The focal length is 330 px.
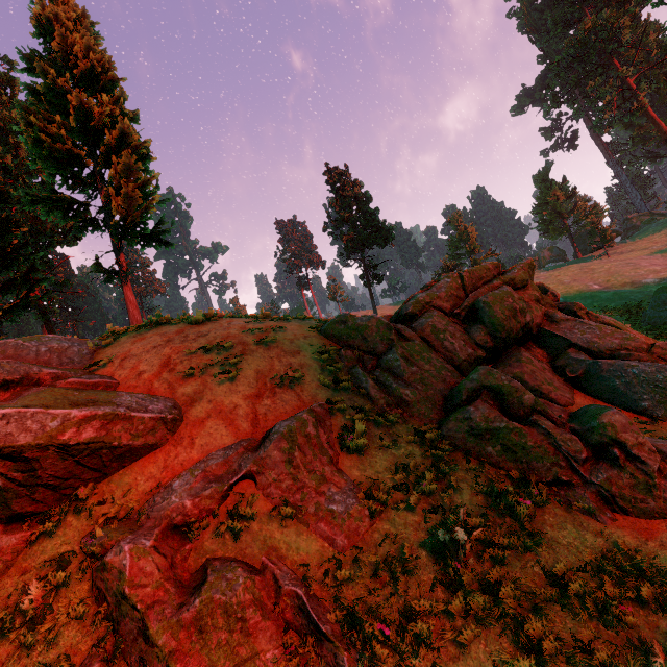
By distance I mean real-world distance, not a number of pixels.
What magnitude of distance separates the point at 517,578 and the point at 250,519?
422 centimetres

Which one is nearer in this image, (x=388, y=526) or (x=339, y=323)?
(x=388, y=526)

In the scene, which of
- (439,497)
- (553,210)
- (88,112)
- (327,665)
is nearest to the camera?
(327,665)

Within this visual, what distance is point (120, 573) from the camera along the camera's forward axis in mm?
4613

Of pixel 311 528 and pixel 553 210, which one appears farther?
pixel 553 210

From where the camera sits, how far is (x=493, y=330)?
1020cm

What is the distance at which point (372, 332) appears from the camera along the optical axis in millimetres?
9891

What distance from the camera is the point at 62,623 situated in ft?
15.0

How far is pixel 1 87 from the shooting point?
111 ft

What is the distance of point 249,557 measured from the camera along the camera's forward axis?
17.0 ft

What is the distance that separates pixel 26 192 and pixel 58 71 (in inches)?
241

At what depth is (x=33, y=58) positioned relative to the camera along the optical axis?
46.4 ft

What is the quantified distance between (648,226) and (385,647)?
74.7m

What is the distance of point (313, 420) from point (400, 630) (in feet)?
11.7

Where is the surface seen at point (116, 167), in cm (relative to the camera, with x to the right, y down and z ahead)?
(-849, -649, 1302)

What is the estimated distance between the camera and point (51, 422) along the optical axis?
5.40m

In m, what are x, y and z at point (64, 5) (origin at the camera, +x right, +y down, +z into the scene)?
(-12.00, -14.60, 14.85)

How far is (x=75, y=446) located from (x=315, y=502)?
13.4 ft

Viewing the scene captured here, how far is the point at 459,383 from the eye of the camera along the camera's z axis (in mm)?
9047

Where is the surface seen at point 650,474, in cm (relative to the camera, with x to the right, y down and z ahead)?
(572, 255, 602)

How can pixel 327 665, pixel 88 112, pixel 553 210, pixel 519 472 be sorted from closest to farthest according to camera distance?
1. pixel 327 665
2. pixel 519 472
3. pixel 88 112
4. pixel 553 210

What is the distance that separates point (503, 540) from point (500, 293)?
7535mm

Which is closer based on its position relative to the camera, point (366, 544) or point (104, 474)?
point (366, 544)
